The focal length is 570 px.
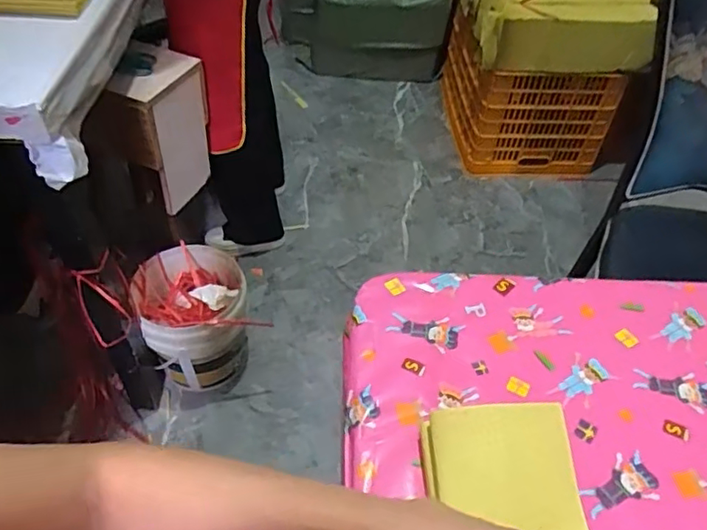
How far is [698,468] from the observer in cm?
52.7

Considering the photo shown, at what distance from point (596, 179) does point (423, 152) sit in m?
0.582

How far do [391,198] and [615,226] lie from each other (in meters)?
0.872

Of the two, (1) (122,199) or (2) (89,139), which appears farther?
(1) (122,199)

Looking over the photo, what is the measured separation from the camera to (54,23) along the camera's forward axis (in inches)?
34.54

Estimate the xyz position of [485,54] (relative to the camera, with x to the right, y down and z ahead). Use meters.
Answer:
(0.377, -0.602, 1.638)

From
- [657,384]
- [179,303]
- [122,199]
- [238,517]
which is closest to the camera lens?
[238,517]

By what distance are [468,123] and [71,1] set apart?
1311 mm

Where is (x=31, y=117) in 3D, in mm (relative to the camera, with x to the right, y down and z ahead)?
(-416, -190, 739)

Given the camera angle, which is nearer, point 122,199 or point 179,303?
point 179,303

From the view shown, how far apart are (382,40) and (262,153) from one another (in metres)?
0.814

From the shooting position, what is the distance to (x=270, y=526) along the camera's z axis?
342 mm

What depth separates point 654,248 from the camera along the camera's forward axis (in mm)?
1179

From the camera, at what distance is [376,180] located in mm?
1970

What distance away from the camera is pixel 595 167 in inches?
73.47

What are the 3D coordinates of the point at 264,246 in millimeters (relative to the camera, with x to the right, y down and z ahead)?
(-260, -53, 1671)

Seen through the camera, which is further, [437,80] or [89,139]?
[437,80]

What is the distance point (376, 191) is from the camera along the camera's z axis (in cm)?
197.0

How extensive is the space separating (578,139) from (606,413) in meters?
1.431

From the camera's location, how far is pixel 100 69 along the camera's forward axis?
939 mm

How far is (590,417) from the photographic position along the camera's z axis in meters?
0.554

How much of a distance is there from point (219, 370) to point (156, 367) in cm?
13.9

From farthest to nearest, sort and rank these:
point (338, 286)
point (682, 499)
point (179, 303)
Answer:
point (338, 286) → point (179, 303) → point (682, 499)
